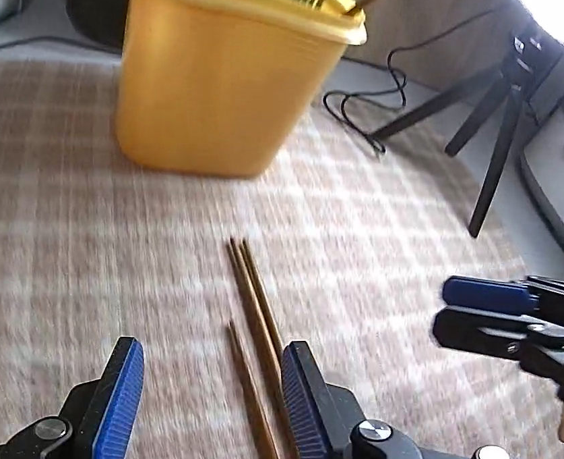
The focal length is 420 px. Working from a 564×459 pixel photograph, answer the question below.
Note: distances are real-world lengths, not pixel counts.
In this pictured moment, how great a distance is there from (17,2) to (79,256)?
324mm

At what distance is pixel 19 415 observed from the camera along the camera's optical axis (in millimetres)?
148

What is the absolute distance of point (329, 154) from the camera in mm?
380

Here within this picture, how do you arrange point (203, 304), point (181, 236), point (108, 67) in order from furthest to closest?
point (108, 67)
point (181, 236)
point (203, 304)

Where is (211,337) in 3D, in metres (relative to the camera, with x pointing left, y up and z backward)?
(0.037, -0.059, -0.219)

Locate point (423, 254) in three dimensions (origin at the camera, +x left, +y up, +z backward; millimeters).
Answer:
(-125, -21, -350)

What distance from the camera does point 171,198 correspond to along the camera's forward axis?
0.268 metres

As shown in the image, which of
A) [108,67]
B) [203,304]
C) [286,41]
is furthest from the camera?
[108,67]

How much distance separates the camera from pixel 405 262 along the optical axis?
1.090ft

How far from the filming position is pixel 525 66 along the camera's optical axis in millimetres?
330

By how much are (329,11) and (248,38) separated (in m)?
0.096

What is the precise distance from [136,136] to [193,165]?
46mm

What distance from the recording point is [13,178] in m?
0.222

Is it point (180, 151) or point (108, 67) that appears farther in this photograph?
point (108, 67)

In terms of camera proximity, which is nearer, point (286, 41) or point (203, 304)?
point (286, 41)

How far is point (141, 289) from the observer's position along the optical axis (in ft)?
0.716

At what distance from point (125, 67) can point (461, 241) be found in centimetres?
34.0

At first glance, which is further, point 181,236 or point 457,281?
point 181,236

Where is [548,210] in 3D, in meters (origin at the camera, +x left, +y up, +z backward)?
(-0.408, 0.032, -0.537)

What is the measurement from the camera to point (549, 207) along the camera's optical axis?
53.3 centimetres

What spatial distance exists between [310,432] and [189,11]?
0.616 feet

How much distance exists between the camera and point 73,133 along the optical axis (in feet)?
0.868

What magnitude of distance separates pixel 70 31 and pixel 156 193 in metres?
0.233
